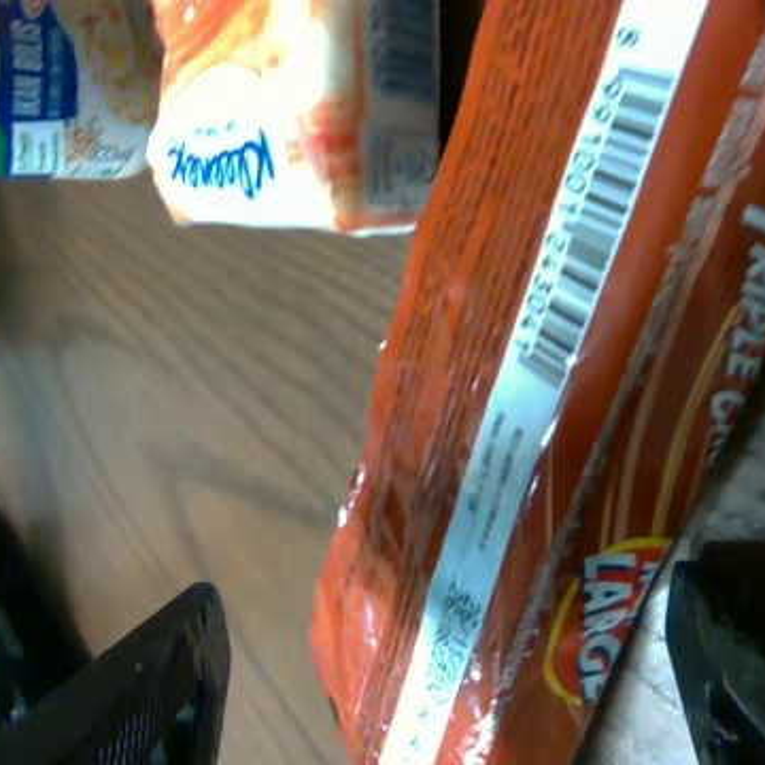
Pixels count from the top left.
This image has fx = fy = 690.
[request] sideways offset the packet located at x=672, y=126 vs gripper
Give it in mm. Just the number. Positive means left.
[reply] -21
